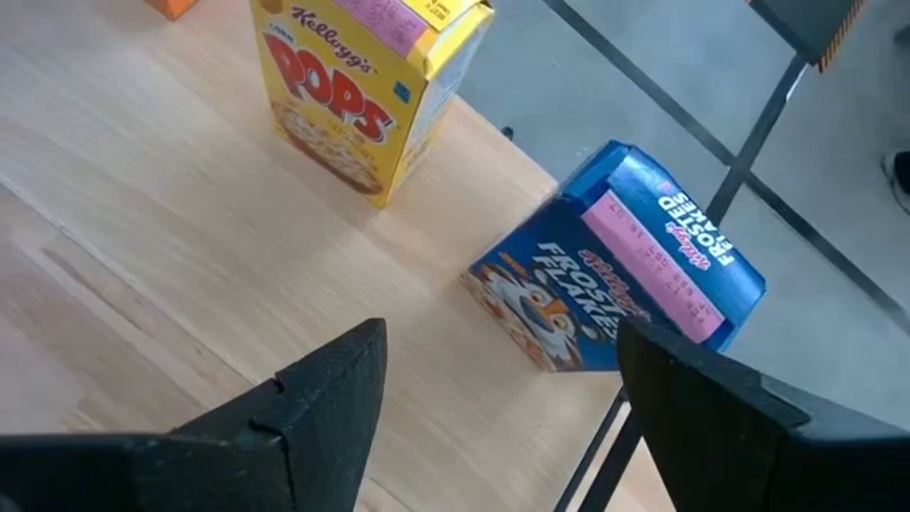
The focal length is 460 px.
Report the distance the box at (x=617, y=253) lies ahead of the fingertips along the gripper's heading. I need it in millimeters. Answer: 38 mm from the fingertips.
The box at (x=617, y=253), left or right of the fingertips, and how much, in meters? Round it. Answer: Just about 0.04 m to the right.
